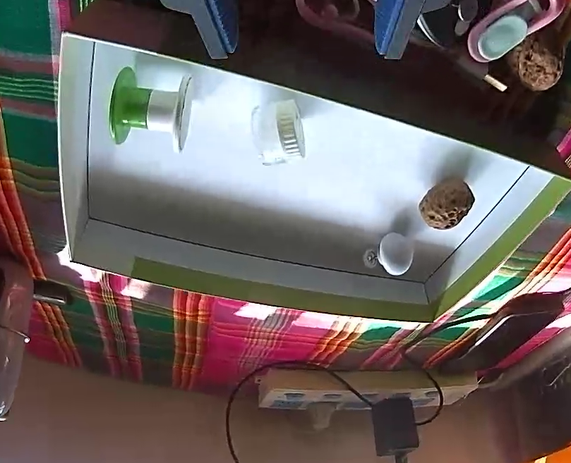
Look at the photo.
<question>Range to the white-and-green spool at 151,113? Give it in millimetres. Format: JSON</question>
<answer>{"value_mm": 165}</answer>
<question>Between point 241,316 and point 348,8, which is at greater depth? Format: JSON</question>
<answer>{"value": "point 241,316"}</answer>
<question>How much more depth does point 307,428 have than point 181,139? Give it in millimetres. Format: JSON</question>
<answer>{"value_mm": 329}</answer>
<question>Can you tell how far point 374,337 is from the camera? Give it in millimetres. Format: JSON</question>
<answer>{"value_mm": 384}</answer>
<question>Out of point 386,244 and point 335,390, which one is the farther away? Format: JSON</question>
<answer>{"value": "point 335,390"}</answer>
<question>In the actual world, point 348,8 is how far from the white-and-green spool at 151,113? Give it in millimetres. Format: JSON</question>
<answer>{"value_mm": 88}</answer>
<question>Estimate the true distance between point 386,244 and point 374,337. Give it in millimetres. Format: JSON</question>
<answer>{"value_mm": 160}</answer>
